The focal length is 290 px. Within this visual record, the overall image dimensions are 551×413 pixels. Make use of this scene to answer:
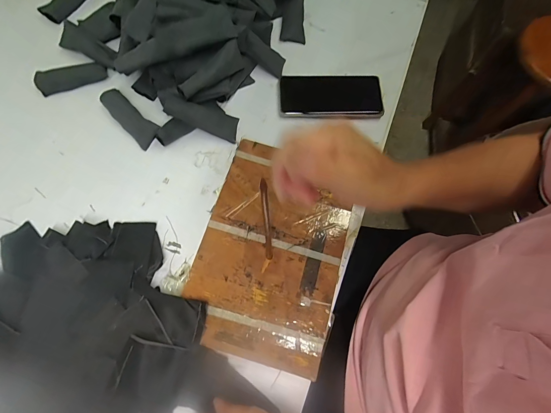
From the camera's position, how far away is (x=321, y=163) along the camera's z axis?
197 mm

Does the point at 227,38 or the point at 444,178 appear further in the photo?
the point at 227,38

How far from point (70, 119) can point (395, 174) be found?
46.4cm

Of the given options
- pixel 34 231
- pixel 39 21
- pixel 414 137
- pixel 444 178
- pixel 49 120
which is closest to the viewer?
pixel 444 178

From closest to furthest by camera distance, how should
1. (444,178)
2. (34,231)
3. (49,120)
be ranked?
(444,178)
(34,231)
(49,120)

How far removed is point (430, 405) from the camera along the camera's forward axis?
0.251 metres

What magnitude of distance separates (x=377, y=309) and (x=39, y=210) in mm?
459

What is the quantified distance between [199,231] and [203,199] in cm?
4.5

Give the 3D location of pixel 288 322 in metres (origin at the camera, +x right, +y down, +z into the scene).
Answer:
(0.016, 0.137, 0.347)

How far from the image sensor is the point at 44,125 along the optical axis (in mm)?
434

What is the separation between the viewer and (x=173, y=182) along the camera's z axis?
16.31 inches

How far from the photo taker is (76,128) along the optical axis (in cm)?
43.4

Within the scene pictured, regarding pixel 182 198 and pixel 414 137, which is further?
pixel 414 137

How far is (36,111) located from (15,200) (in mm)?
139

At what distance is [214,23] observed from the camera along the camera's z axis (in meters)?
0.384

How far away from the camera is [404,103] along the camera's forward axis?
4.446 feet

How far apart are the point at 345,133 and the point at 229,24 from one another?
0.296 meters

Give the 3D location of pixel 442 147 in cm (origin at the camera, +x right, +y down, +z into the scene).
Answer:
(66.8, -23.6, 118.0)

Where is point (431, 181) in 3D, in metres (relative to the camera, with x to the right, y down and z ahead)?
(0.129, -0.021, 0.242)

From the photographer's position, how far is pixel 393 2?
538 mm

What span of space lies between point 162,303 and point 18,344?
146mm

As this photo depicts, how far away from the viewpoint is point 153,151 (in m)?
0.427

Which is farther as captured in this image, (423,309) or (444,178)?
(423,309)
